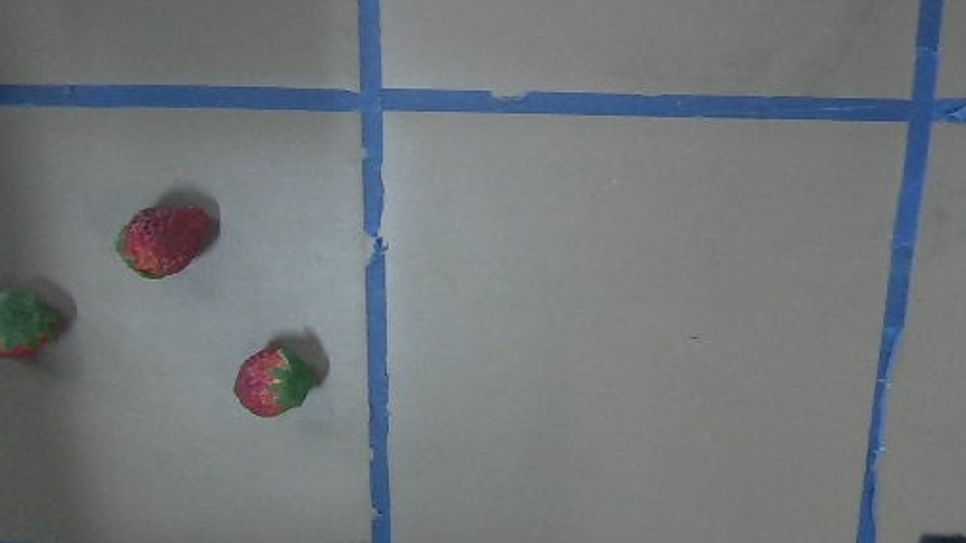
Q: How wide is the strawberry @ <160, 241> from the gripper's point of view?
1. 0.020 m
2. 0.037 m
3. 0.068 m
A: 2.
